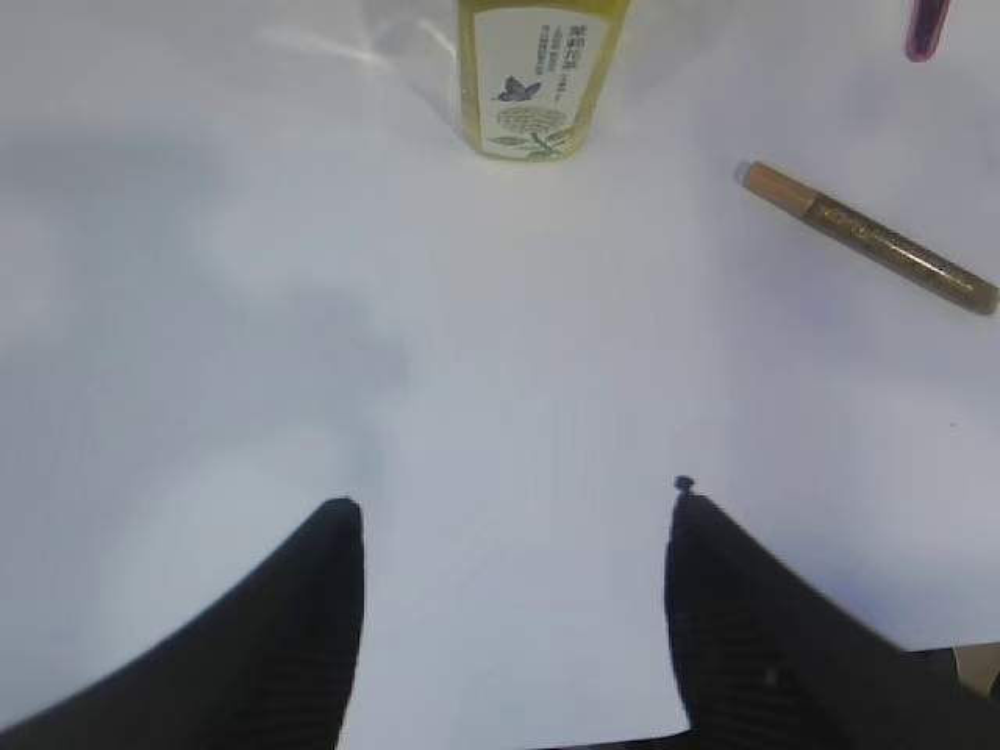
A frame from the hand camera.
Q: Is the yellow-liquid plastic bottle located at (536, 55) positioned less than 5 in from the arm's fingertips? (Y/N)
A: N
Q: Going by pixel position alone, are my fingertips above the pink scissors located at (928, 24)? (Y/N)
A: N
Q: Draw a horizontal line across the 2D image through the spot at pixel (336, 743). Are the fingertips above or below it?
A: above
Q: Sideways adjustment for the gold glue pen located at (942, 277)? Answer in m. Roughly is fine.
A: right: 0.20 m
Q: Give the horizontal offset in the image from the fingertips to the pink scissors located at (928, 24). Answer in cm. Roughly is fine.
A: right: 21 cm
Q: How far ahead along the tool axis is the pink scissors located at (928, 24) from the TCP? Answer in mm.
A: approx. 316 mm
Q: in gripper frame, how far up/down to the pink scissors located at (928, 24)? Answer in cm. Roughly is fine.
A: up: 9 cm
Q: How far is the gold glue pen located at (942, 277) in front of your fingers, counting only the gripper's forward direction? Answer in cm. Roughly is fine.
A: approx. 24 cm
